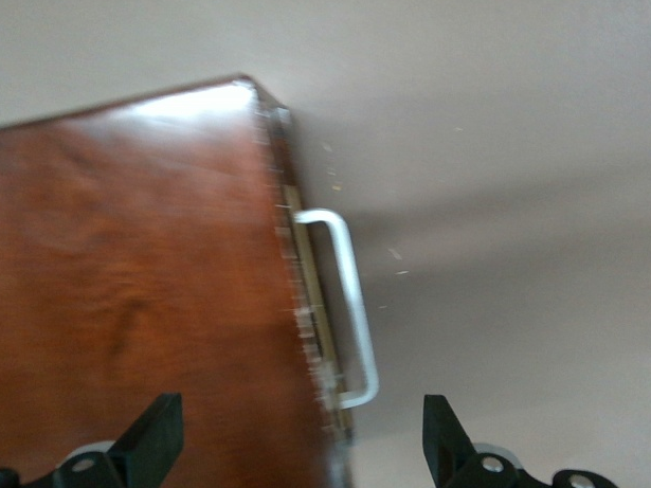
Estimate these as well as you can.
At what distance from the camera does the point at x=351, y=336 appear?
49.2 centimetres
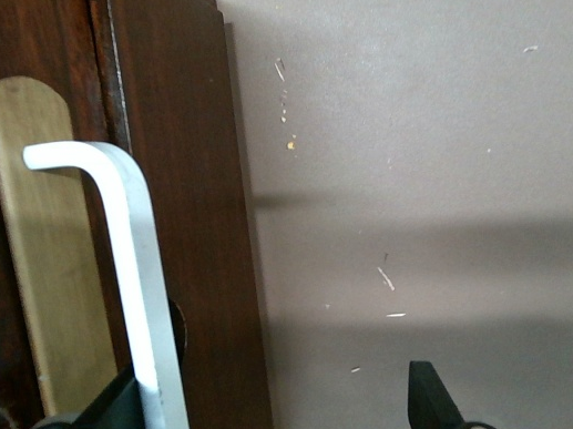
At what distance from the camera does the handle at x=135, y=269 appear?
12.5 centimetres
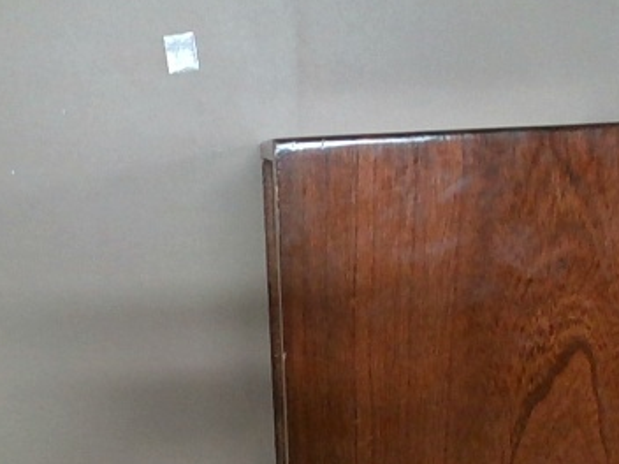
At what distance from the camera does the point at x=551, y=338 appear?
37.1 centimetres
